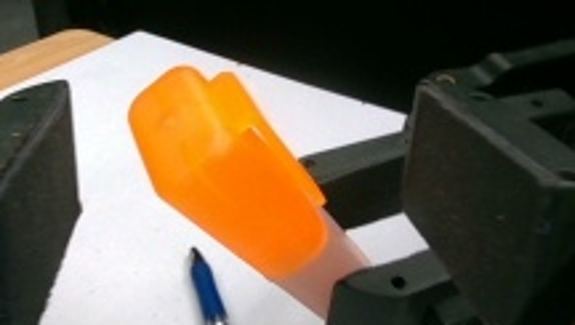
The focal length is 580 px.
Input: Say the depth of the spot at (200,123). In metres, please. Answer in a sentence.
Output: From the viewpoint of this photo, the spot at (200,123) is 0.09 metres away.
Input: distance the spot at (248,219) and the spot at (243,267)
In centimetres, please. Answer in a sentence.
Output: The spot at (243,267) lies at a distance from the spot at (248,219) of about 23 centimetres.
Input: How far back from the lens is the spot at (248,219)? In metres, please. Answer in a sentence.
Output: The spot at (248,219) has a depth from the camera of 0.10 metres.
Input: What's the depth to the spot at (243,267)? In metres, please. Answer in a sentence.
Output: Along the camera's viewing axis, the spot at (243,267) is 0.33 metres out.
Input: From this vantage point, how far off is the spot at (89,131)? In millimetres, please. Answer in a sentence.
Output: The range from the camera to the spot at (89,131) is 425 millimetres.
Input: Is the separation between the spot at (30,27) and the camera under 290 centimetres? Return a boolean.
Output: True
